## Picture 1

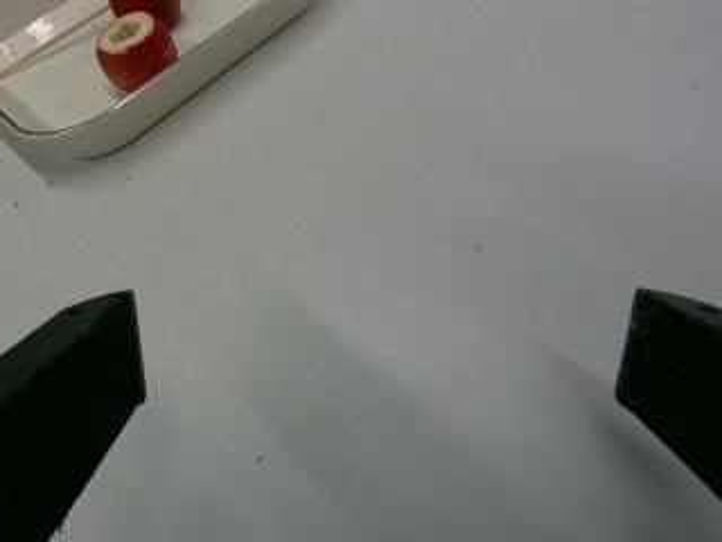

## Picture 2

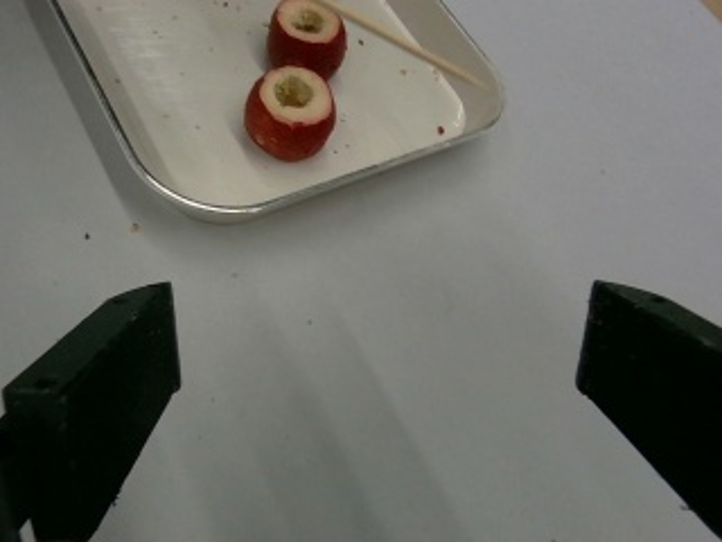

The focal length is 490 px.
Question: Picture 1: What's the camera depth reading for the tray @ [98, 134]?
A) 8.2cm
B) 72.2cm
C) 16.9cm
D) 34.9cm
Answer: C

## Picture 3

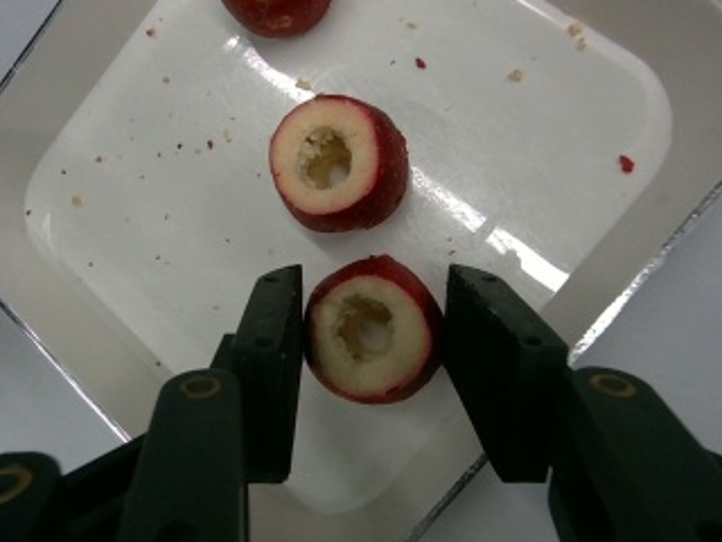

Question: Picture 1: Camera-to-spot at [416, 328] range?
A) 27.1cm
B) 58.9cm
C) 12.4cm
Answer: C

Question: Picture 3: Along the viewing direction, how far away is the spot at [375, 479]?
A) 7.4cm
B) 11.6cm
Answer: B

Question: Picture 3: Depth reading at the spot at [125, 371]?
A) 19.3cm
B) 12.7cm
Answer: B

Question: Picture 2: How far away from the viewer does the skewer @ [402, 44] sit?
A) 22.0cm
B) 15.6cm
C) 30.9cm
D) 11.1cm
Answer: A

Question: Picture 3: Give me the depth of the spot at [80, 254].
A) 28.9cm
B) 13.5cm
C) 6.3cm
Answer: B

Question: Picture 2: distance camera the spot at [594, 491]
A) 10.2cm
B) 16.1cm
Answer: B

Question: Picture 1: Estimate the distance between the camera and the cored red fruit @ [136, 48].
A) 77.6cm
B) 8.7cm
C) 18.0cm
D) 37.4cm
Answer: C

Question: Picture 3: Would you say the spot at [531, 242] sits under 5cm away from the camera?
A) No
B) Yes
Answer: A

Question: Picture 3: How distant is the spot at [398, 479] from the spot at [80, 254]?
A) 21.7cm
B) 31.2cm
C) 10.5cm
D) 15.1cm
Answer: C

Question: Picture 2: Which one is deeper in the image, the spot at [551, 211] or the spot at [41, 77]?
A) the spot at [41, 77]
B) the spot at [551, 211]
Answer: B

